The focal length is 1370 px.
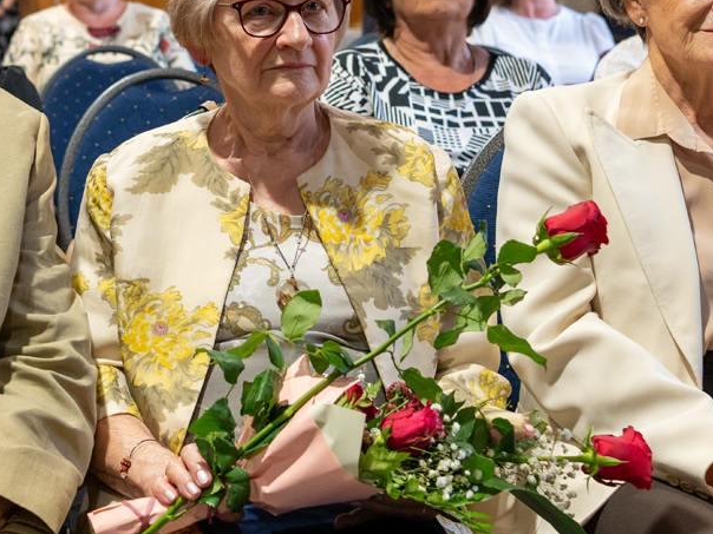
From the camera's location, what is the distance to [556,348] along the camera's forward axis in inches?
80.0

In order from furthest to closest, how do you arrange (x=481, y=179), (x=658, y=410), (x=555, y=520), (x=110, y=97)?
1. (x=110, y=97)
2. (x=481, y=179)
3. (x=658, y=410)
4. (x=555, y=520)

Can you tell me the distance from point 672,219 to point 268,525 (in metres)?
0.78

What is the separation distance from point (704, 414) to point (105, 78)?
7.09 ft

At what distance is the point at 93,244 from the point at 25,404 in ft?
0.99

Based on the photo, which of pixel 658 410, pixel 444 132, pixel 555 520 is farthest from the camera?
pixel 444 132

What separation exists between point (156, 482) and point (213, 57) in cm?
66

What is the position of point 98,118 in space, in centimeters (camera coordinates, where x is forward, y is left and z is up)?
(294, 56, 32)

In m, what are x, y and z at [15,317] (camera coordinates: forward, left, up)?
(1.87, 0.47, -0.07)

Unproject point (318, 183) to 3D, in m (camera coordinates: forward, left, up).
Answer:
(2.01, 0.06, 0.12)

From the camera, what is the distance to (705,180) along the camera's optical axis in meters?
2.17

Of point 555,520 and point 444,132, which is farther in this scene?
point 444,132

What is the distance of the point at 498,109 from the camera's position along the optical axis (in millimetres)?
3549

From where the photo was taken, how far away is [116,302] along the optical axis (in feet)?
6.52

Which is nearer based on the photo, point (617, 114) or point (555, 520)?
point (555, 520)

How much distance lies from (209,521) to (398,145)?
65 cm

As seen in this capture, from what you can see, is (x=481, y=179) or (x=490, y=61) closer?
(x=481, y=179)

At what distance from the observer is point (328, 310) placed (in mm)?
1954

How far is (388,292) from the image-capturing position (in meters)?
1.96

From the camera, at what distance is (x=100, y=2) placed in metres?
5.71

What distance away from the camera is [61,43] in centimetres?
544

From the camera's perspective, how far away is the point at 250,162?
6.69ft

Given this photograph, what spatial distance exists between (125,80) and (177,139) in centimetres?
95
